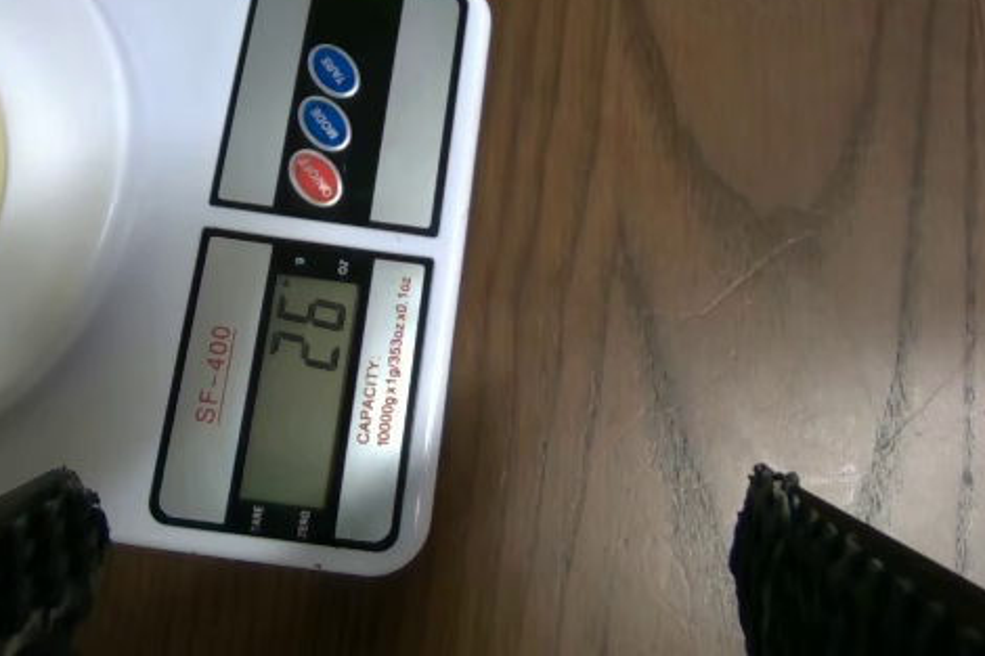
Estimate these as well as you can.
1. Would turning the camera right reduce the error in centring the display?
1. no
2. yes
1. no
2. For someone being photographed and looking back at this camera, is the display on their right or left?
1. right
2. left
1. right
